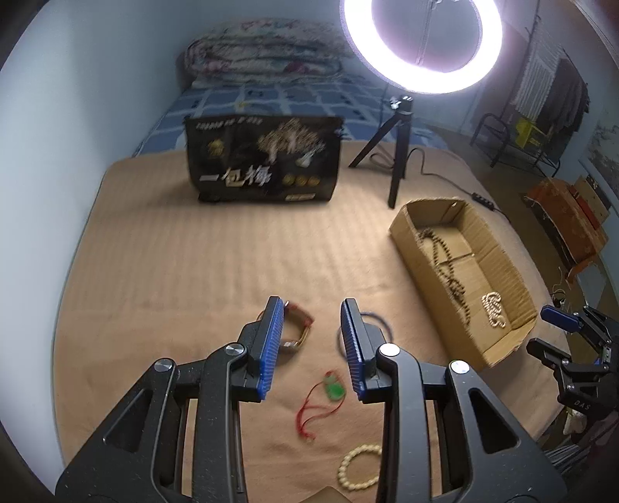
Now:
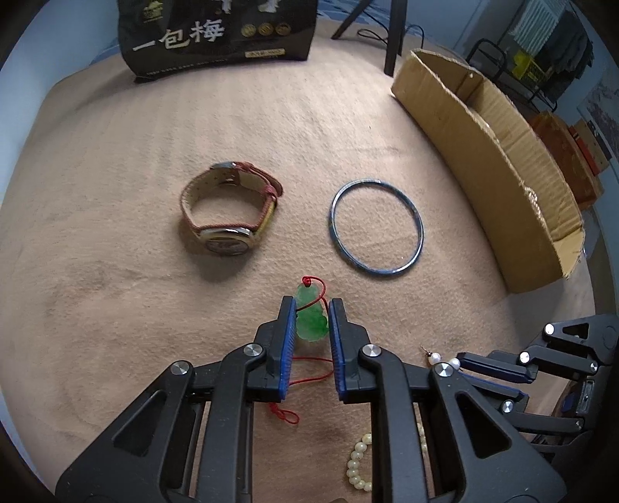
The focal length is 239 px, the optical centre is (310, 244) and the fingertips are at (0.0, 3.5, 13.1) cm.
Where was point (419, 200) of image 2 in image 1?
[394, 320]
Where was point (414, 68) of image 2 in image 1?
[403, 221]
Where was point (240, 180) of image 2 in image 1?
[289, 313]
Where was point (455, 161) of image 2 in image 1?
[424, 290]
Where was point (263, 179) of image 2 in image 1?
[304, 316]
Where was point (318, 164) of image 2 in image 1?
[334, 301]
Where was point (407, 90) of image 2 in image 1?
[399, 236]
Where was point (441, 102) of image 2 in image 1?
[417, 253]
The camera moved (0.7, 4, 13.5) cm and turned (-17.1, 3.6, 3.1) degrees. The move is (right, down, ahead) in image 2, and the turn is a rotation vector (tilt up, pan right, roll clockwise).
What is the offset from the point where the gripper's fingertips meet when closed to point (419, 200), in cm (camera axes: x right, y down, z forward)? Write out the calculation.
Same point in image 1: (394, 320)
Lens distortion: small
With the camera's turn undone = (394, 320) rotated by (17.1, -3.6, -3.1) degrees = (376, 242)
Disparity in x = 376 - 419 = -43 px
Pixels from centre = 376 - 310 = 66 px
Depth = (focal length * move right - pixels from centre * move ahead) / disparity = (239 * 0.7 - 66 * 13.5) / (-43) = (167.3 - 891) / (-43) = -723.7 / (-43) = 16.8 cm
Right of the camera: about 8.4 cm
Down from the camera: about -3.4 cm
Offset = (right, down, depth) - fingertips = (8.4, -3.4, 16.8) - (0.0, 3.5, 13.1) = (8.4, -6.9, 3.7) cm
Would closing now pinch that exact spot? no
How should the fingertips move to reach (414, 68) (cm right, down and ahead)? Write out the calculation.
Same point in image 1: (403, 221)
Lens distortion: too large to triangulate
Depth by eye: about 17.2 cm
Right of the camera: about 10.3 cm
Down from the camera: about -17.4 cm
Offset = (right, down, depth) - fingertips = (10.3, -17.4, 17.2) - (0.0, 3.5, 13.1) = (10.3, -20.9, 4.1) cm
Would closing now pinch that exact spot? no
